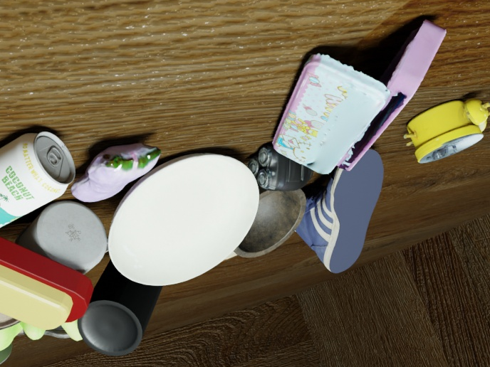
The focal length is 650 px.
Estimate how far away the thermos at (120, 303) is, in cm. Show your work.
Opposite edges: (134, 281), (99, 352)
Actual size parallel to the image plane ≈ 11.0 cm
Size in pixels = √((134 − 99)² + (352 − 281)²) = 79 px
Distance from the camera = focal length × actual size ÷ size in pixels = 650 × 11.0 ÷ 79 = 90.5 cm
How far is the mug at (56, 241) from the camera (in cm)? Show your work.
Opposite edges: (34, 219), (106, 251)
Actual size parallel to the image plane ≈ 8.6 cm
Size in pixels = √((106 − 34)² + (251 − 219)²) = 79 px
Distance from the camera = focal length × actual size ÷ size in pixels = 650 × 8.6 ÷ 79 = 70.8 cm
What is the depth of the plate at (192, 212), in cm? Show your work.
Opposite edges: (112, 220), (254, 220)
Actual size parallel to the image plane ≈ 15.9 cm
Size in pixels = 254 − 112 = 142 px
Distance from the camera = focal length × actual size ÷ size in pixels = 650 × 15.9 ÷ 142 = 72.8 cm
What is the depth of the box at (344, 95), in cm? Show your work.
Opposite edges: (427, 20), (344, 170)
Actual size parallel to the image plane ≈ 16.3 cm
Size in pixels = √((427 − 344)² + (170 − 20)²) = 171 px
Distance from the camera = focal length × actual size ÷ size in pixels = 650 × 16.3 ÷ 171 = 62.0 cm
